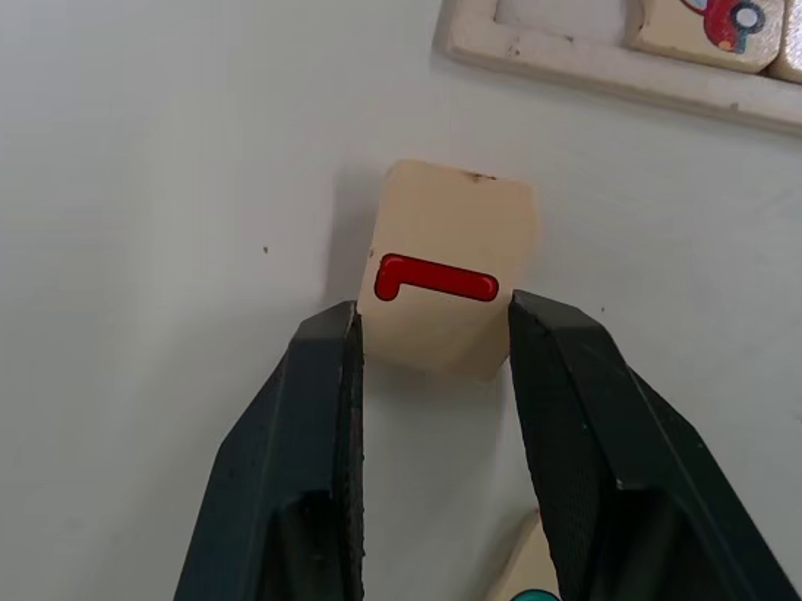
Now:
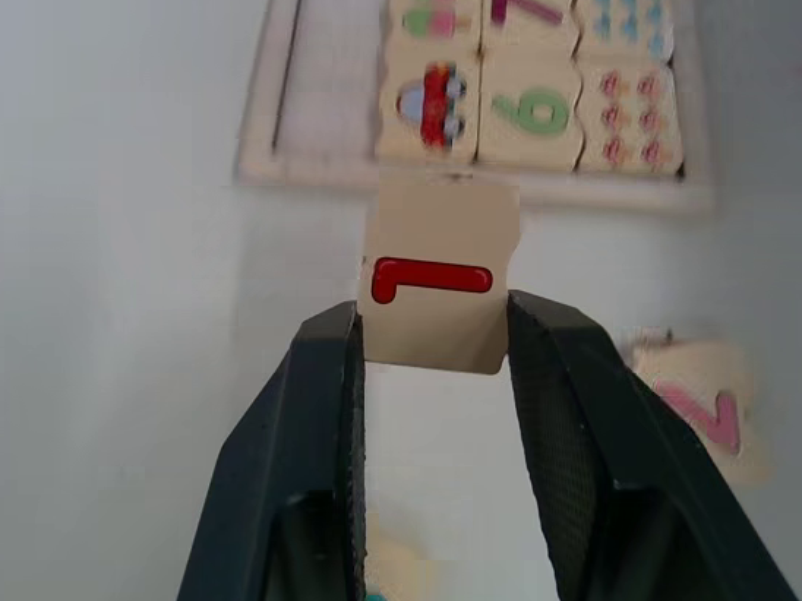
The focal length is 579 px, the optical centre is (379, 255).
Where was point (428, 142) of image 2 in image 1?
[712, 37]
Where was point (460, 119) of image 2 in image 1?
[758, 12]
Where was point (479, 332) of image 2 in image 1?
moved
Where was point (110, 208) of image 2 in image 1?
[267, 66]
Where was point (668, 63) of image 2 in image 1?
out of view
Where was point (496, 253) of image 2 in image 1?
moved
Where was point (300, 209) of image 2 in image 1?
[526, 106]
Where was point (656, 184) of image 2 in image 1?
out of view
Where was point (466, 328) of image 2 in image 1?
moved
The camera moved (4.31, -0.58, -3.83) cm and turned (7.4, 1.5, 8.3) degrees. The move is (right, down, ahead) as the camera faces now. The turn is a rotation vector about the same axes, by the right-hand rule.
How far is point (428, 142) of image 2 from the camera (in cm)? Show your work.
In image 1: (712, 37)
Lens distortion: small
Corrected for the turn = (712, 37) rotated by (-7.4, -1.5, -8.3) degrees = (651, 80)
Parallax in x = 651 - 428 = 223 px
Pixels from centre = 651 - 379 = 272 px
Depth = (focal length * move right - pixels from centre * move ahead) / parallax = (579 * 4.31 - 272 * (-3.83)) / 223 = (2495.49 - (-1041.76)) / 223 = 3537.25 / 223 = 15.9 cm
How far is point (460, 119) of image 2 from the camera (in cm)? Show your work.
In image 1: (758, 12)
Lens distortion: too large to triangulate
Depth ≈ 15.9 cm
